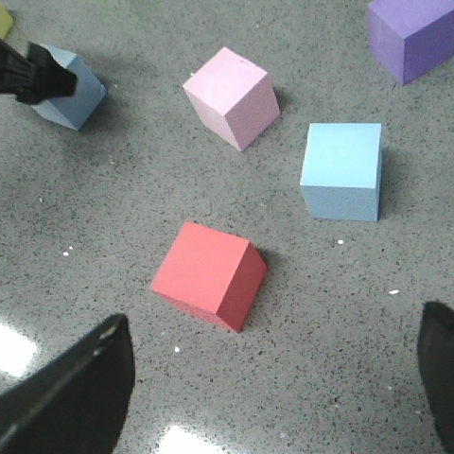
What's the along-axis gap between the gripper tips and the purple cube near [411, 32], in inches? 13.7 inches
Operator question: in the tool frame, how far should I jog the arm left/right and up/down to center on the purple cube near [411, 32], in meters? Right: 0.119 meters, up: 0.077 meters
